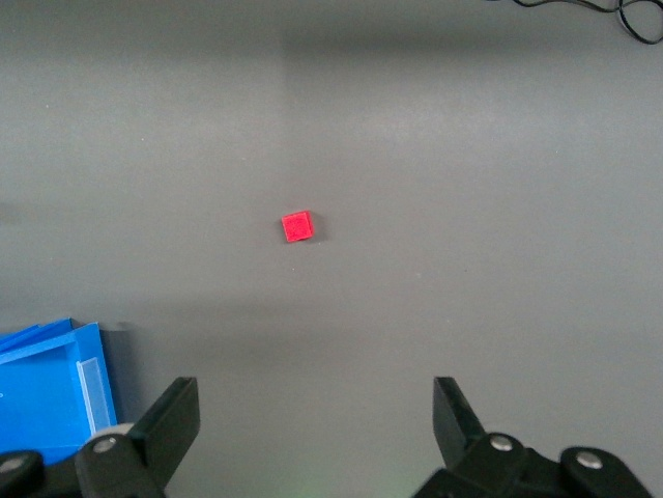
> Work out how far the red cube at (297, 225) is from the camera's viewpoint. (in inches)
Around 22.9 in.
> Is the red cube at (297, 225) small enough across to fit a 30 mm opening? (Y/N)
N.
